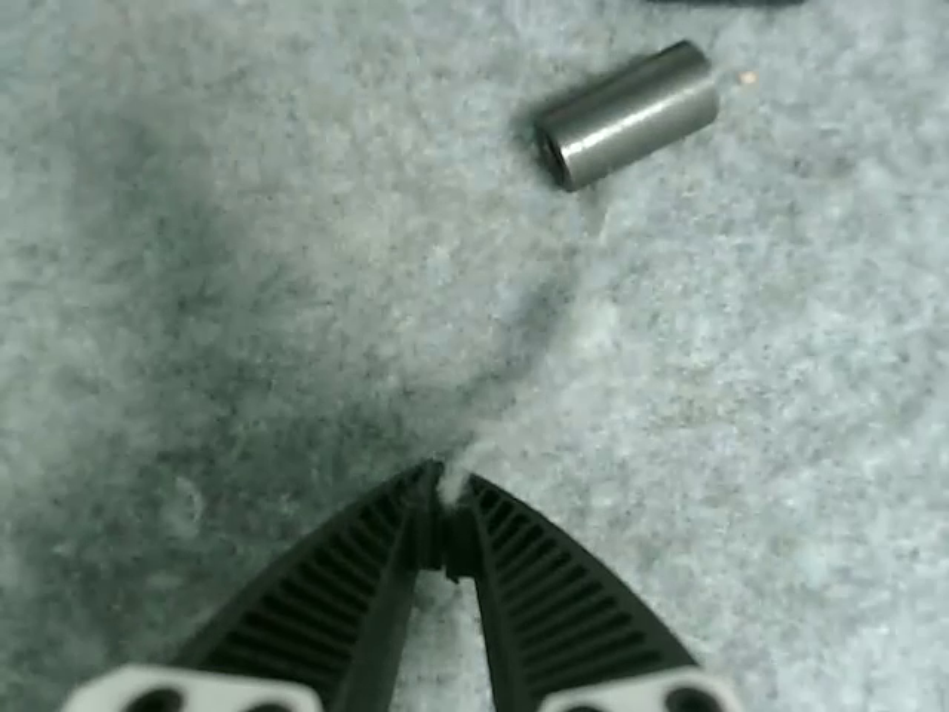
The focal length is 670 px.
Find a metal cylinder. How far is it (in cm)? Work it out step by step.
Position in the image: (626, 114)
Edges: (610, 77), (649, 154)
Size in pixels = √((649 − 610)² + (154 − 77)²) = 86 px
True size ≈ 1.7 cm
Depth = focal length × true size ÷ size in pixels = 670 × 1.7 ÷ 86 = 13.2 cm
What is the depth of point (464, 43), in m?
0.15
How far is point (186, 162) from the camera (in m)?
0.14
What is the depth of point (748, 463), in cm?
13.1
